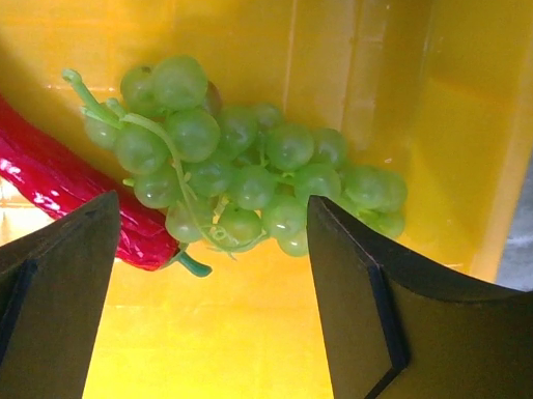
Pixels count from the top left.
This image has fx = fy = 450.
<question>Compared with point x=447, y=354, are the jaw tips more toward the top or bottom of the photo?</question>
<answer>Top.</answer>
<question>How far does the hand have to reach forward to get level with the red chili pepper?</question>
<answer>Approx. 0.022 meters.</answer>
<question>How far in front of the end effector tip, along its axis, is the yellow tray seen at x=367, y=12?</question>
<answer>Approx. 0.083 meters.</answer>
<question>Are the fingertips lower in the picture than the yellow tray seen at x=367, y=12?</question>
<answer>Yes.</answer>
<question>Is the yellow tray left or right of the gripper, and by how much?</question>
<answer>0.063 meters right.</answer>
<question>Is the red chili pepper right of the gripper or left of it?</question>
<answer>Left.</answer>
